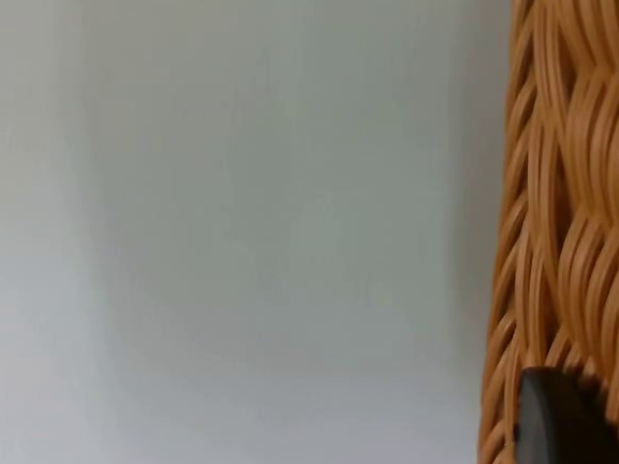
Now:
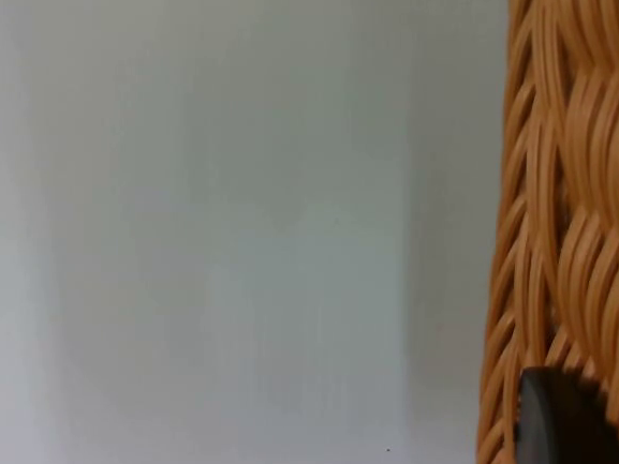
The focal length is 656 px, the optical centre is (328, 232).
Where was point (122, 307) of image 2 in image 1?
[180, 391]
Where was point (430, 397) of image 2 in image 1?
[461, 450]
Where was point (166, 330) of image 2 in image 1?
[217, 407]
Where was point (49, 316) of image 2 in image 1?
[124, 402]
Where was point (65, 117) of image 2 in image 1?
[125, 251]
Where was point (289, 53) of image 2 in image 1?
[303, 175]
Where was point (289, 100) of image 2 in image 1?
[306, 212]
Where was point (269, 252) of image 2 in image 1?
[299, 337]
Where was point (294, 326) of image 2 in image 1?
[326, 396]
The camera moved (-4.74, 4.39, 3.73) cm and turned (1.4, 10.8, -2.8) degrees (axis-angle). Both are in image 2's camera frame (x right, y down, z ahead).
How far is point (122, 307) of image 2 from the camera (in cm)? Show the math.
In image 1: (180, 391)
Lens distortion: small
Without the rotation = (180, 391) rotated by (-1.4, -10.8, 2.8) degrees = (32, 408)
Disparity in y = 408 - 307 = 101 px
Pixels from centre = 408 - 232 = 176 px
Depth = (focal length · move down - pixels from centre · move ahead) / disparity = (656 · 4.39 - 176 · 3.73) / 101 = (2879.84 - 656.48) / 101 = 2223.36 / 101 = 22.0 cm
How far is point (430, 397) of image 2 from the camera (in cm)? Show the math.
In image 1: (461, 450)
Lens distortion: small
Without the rotation = (461, 450) rotated by (-1.4, -10.8, 2.8) degrees = (325, 467)
Disparity in x = 325 - 430 = -105 px
Pixels from centre = 325 - 328 = -3 px
Depth = (focal length · move right - pixels from centre · move ahead) / disparity = (656 · (-4.74) - (-3) · 3.73) / (-105) = (-3109.44 - (-11.19)) / (-105) = -3098.25 / (-105) = 29.5 cm
